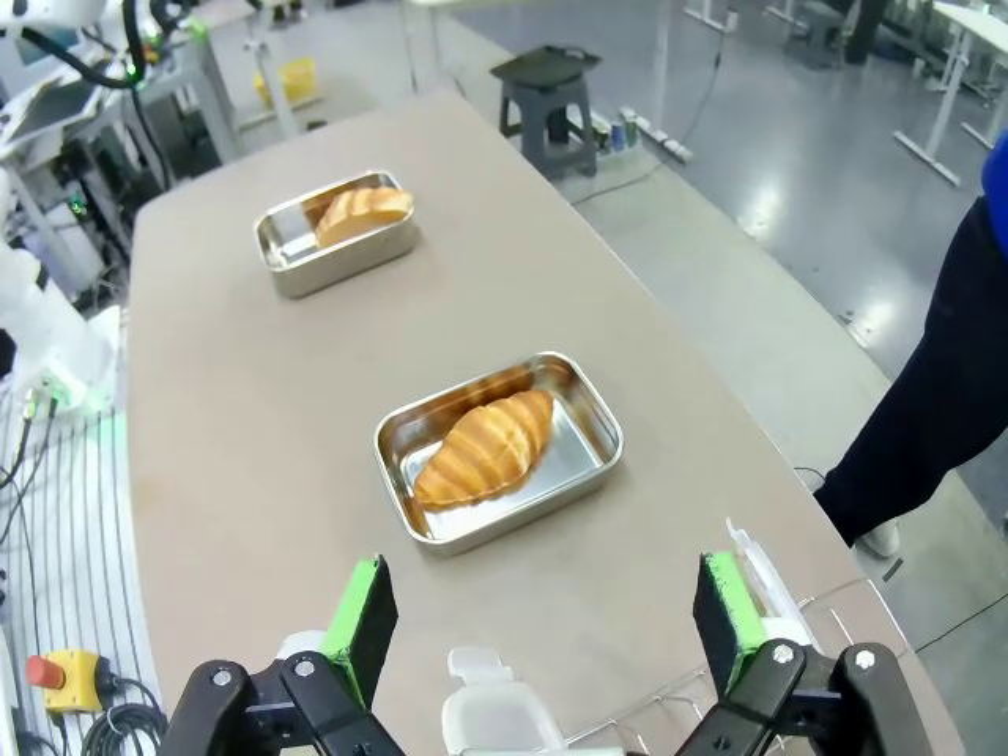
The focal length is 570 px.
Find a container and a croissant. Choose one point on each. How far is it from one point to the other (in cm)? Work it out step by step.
Container: at (537, 500), depth ≈ 43.2 cm
Croissant: at (498, 440), depth ≈ 46.2 cm
Offset across the image ≈ 5.3 cm
Depth offset = 46.2 − 43.2 = 3.0 cm
Straight-line distance = √(offset across the image² + depth offset²) = √(5.3² + 3.0²) = 6.1 cm
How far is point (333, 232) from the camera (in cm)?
61.6
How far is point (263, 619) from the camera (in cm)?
42.7
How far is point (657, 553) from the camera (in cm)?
44.0
